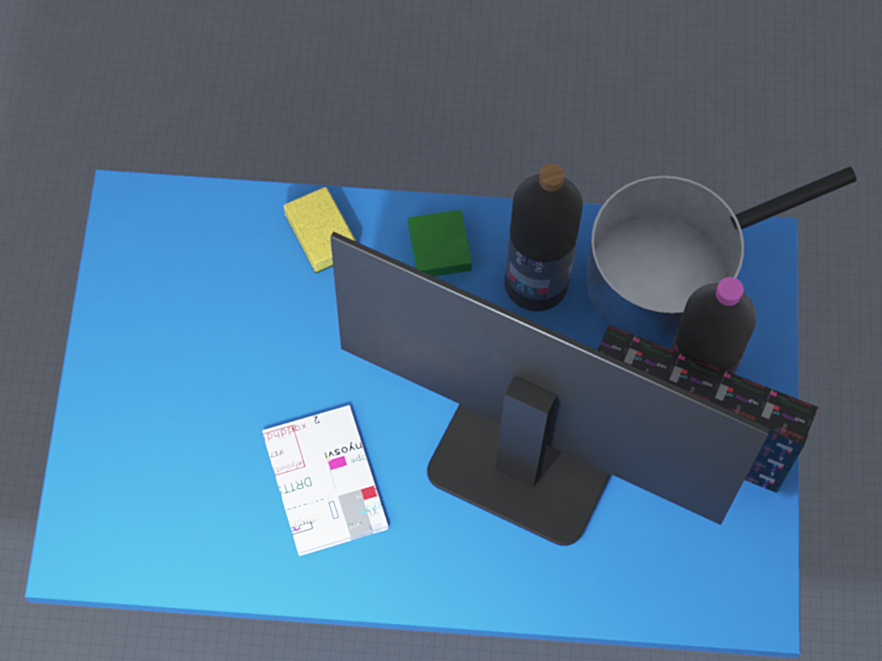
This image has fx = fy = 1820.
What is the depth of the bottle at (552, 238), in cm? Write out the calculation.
Real size ≈ 8.6 cm
Opposite edges: (509, 232), (576, 242)
Apparent size = √((576 − 509)² + (242 − 232)²) = 68 px
Depth = focal length × real size ÷ apparent size = 1820 × 8.6 ÷ 68 = 230.2 cm
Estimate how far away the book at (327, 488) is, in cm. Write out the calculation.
Real size ≈ 17.4 cm
Opposite edges: (306, 417), (343, 541)
Apparent size = √((343 − 306)² + (541 − 417)²) = 129 px
Depth = focal length × real size ÷ apparent size = 1820 × 17.4 ÷ 129 = 245.5 cm
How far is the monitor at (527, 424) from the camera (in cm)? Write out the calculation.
Real size ≈ 52.5 cm
Opposite edges: (340, 340), (725, 514)
Apparent size = √((725 − 340)² + (514 − 340)²) = 422 px
Depth = focal length × real size ÷ apparent size = 1820 × 52.5 ÷ 422 = 226.4 cm
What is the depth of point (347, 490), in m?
2.354
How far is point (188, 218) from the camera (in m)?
2.523
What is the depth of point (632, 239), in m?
2.514
